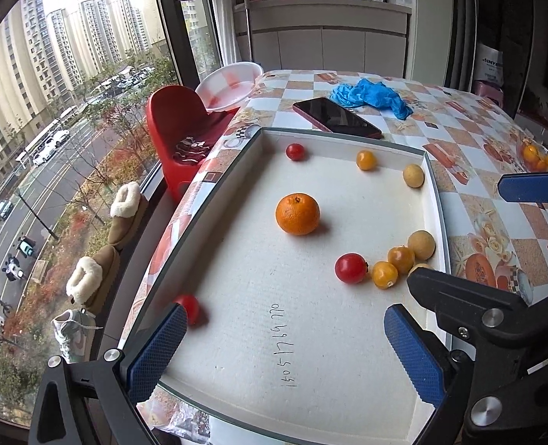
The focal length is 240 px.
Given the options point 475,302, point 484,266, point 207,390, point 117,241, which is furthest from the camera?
point 117,241

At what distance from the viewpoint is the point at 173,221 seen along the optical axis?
0.807 ft

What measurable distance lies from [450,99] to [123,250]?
3.701ft

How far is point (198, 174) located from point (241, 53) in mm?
1537

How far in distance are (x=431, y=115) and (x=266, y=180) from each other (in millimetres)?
382

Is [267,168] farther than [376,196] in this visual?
Yes

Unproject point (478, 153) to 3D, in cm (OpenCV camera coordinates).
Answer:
(34.5, -12.6, 28.2)

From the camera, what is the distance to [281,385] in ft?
0.43

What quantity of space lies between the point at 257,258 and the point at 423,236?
14.3 cm

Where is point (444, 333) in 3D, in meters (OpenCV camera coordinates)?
(0.112, 0.072, 0.114)

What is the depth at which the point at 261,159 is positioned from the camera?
29.8 centimetres

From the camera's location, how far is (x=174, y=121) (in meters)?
0.82

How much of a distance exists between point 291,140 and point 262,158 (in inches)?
1.73

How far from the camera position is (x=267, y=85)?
0.50 metres

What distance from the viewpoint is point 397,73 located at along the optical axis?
4.157 ft

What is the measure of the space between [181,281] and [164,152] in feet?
2.50

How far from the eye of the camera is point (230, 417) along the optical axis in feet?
0.33

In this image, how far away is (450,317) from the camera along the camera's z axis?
0.191 feet

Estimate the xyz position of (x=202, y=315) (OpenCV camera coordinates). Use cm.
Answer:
(-5.7, 7.2, 17.1)

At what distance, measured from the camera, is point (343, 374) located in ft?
0.43

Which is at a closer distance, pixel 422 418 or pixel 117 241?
pixel 422 418

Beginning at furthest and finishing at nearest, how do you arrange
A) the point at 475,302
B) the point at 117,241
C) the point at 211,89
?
the point at 211,89 > the point at 117,241 > the point at 475,302

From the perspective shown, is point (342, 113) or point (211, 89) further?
point (211, 89)
